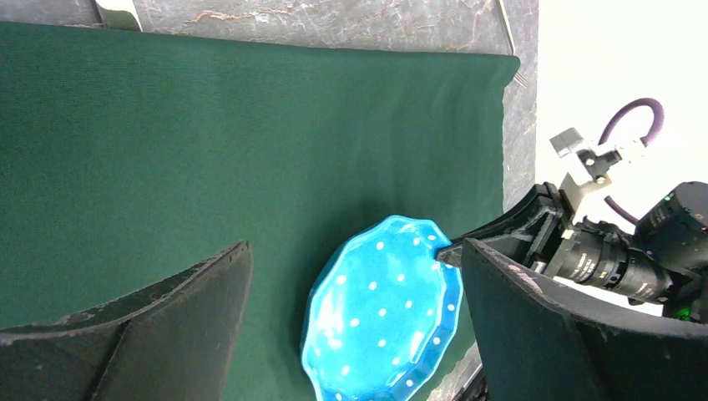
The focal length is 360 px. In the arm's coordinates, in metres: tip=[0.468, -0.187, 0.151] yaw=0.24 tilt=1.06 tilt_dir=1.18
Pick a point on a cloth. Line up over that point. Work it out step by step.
Cloth: at (188, 144)
Going straight down, the gripper lands at: (213, 217)
Offset right in the picture ≈ -0.017 m
Offset up in the picture ≈ 0.047 m
Picture right, in the arm's axes = (cos(yaw), sin(yaw)) = (cos(0.24), sin(0.24)) = (0.971, 0.238)
Picture up, in the arm's axes = (-sin(yaw), cos(yaw)) = (-0.238, 0.971)
Move = offset right × picture right + offset up × picture up = -0.017 × (0.971, 0.238) + 0.047 × (-0.238, 0.971) = (-0.028, 0.042) m
New position = tip + move = (0.468, -0.187) + (-0.028, 0.042) = (0.440, -0.145) m
Distance to move = √((-0.028)² + 0.042²) = 0.050 m
Lined up before the move (within 0.02 m)? 0.050 ≥ 0.02, so no
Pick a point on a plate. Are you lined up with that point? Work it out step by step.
Plate: at (384, 301)
Going straight down, the gripper lands at: (213, 217)
Offset right in the picture ≈ 0.160 m
Offset up in the picture ≈ -0.100 m
Picture right, in the arm's axes = (cos(yaw), sin(yaw)) = (cos(0.24), sin(0.24)) = (0.971, 0.238)
Picture up, in the arm's axes = (-sin(yaw), cos(yaw)) = (-0.238, 0.971)
Move = offset right × picture right + offset up × picture up = 0.160 × (0.971, 0.238) + (-0.100) × (-0.238, 0.971) = (0.179, -0.059) m
New position = tip + move = (0.468, -0.187) + (0.179, -0.059) = (0.647, -0.246) m
Distance to move = √(0.179² + (-0.059)²) = 0.188 m
Lined up (within 0.02 m)? 0.188 ≥ 0.02, so no
